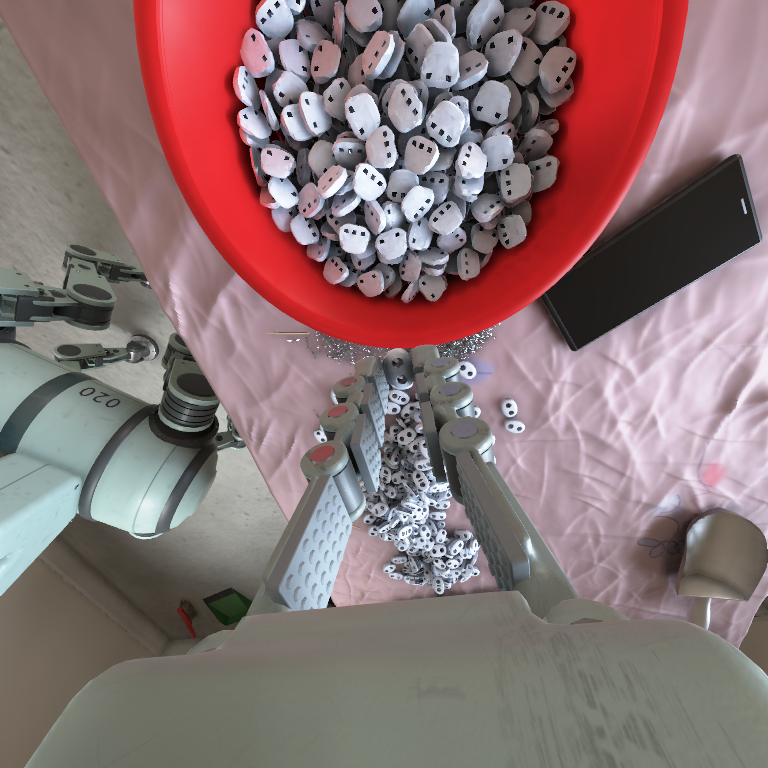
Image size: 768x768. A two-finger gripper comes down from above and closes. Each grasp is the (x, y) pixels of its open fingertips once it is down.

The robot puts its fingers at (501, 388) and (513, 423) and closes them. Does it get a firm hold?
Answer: No

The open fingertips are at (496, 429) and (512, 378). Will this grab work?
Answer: No

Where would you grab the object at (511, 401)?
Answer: [[489, 406], [526, 404]]

